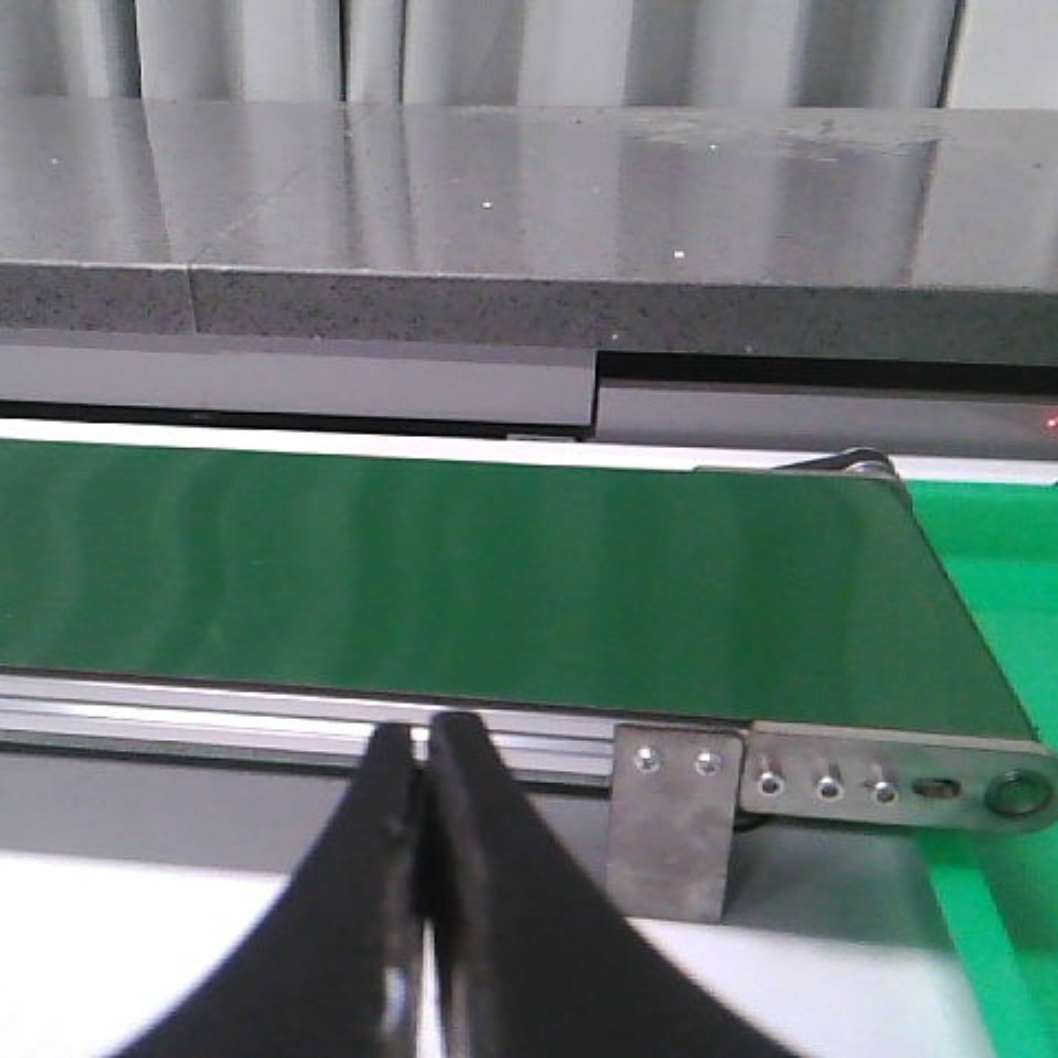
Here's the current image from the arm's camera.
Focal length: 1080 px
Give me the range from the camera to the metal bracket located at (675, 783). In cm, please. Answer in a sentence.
Relative to the camera, the metal bracket located at (675, 783) sits at a depth of 29.7 cm.
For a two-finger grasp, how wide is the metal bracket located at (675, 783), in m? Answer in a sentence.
For the metal bracket located at (675, 783), the width is 0.033 m.
